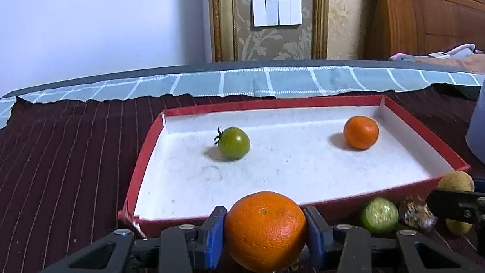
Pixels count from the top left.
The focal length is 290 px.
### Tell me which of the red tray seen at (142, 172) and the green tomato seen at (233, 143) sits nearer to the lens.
The red tray.

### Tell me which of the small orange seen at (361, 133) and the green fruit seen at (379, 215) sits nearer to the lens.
The green fruit.

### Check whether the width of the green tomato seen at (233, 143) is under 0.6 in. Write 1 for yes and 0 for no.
0

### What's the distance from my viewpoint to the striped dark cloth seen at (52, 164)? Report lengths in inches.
12.4 in.

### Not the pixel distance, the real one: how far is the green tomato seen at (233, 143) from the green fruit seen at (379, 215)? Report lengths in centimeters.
16.6 cm.

